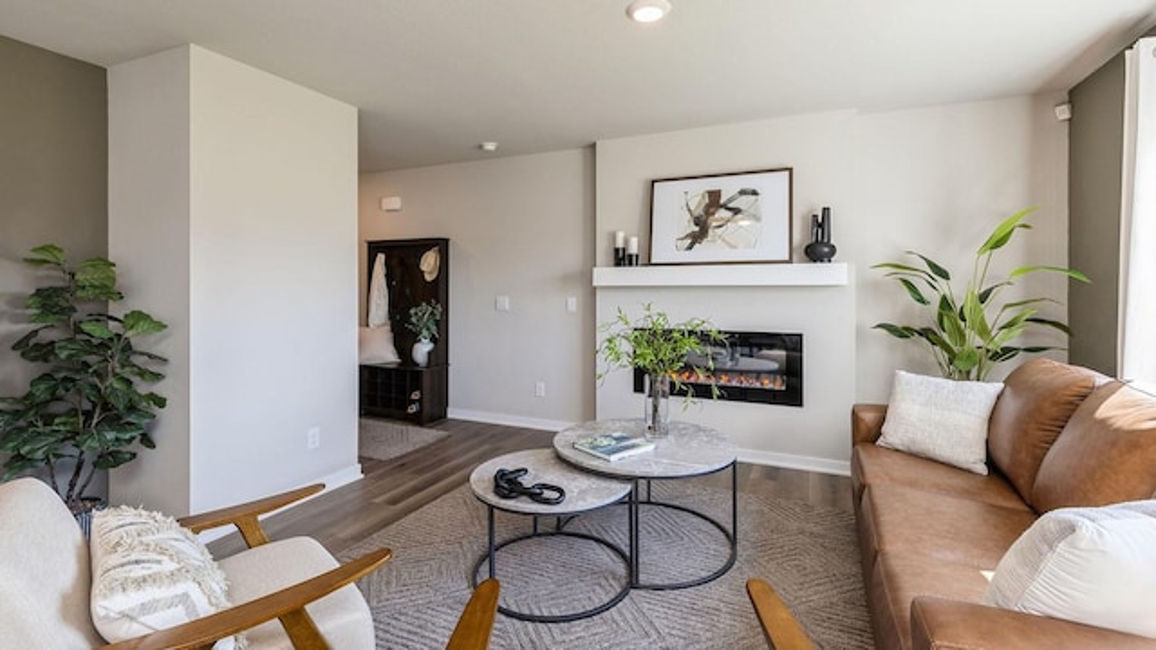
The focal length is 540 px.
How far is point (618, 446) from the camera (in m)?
2.379
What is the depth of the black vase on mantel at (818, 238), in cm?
348.2
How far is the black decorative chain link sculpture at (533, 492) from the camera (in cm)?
200.3
